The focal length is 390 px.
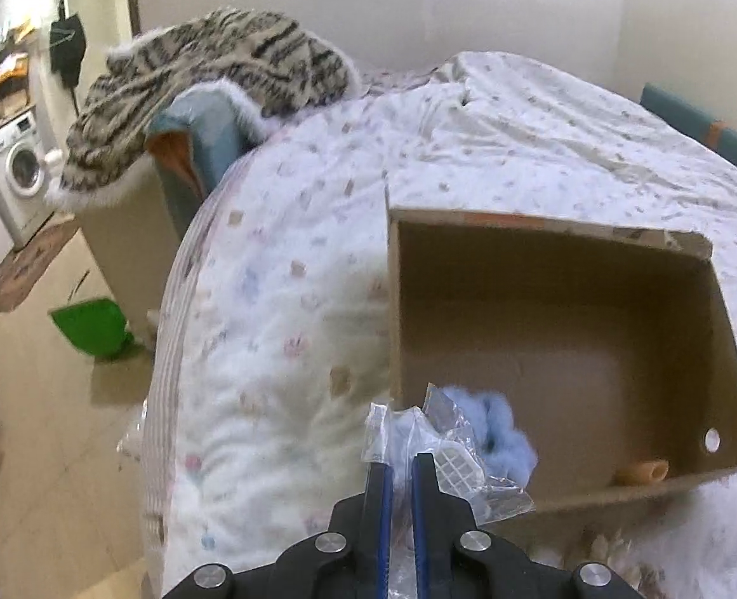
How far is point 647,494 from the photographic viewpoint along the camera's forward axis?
173 mm

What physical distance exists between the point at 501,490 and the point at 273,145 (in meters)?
0.602

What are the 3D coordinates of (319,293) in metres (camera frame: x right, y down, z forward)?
(-0.052, -0.007, 0.413)

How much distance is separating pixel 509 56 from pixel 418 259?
134.3 centimetres

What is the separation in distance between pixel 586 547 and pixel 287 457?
0.807 feet

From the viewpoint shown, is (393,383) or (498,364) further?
(498,364)

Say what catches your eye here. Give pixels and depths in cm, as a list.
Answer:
- plastic bag (449, 457): 12.3 cm

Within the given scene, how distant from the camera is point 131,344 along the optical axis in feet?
3.415

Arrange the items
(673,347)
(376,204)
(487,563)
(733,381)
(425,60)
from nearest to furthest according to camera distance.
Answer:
(487,563) < (733,381) < (673,347) < (376,204) < (425,60)

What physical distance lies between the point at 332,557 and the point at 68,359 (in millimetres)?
1413

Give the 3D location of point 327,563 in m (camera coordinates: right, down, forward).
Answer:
(-0.009, 0.051, 0.063)

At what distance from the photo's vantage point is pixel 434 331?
1.081 ft

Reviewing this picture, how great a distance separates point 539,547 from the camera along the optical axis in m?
0.221

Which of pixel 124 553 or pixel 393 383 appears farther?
pixel 124 553

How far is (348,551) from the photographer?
6.7cm

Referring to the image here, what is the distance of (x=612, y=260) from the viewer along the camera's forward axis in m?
0.270

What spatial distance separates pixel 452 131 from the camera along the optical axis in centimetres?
86.9

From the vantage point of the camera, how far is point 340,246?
49.0 centimetres
